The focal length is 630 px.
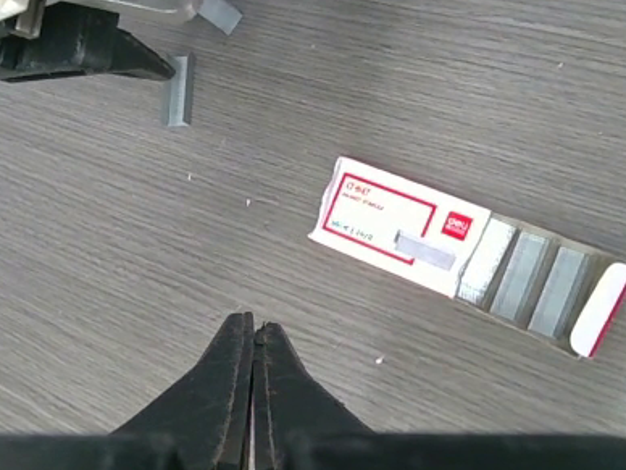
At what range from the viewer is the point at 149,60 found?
0.837 feet

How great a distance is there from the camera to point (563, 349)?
0.834 ft

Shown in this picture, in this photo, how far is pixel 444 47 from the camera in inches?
11.00

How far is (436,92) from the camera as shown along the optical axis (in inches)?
10.96

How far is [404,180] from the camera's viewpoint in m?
0.268

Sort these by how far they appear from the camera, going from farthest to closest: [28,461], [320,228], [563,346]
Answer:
[320,228] > [563,346] > [28,461]

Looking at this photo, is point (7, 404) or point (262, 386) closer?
point (262, 386)

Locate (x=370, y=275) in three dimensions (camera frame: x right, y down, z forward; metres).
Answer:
(0.025, 0.018, 0.279)

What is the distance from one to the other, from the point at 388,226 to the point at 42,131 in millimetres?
201

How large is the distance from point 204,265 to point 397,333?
9.8cm

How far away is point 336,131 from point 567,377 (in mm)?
141

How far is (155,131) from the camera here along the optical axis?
0.318 meters

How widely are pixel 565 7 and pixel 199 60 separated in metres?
0.166

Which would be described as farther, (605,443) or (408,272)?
(408,272)

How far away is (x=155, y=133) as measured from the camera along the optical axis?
0.318 meters

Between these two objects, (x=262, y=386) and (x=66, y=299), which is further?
(x=66, y=299)

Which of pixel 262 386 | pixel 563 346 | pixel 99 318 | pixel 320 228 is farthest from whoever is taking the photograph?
pixel 99 318

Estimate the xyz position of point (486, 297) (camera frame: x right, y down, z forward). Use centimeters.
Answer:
(6.9, 2.5, 25.9)

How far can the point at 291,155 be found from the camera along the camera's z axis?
0.295 metres

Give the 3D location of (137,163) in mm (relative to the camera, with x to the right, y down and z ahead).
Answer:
(-90, -36, 319)

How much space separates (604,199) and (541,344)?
6.2cm

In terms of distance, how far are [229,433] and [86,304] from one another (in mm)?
264

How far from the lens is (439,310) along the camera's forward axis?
27.0cm
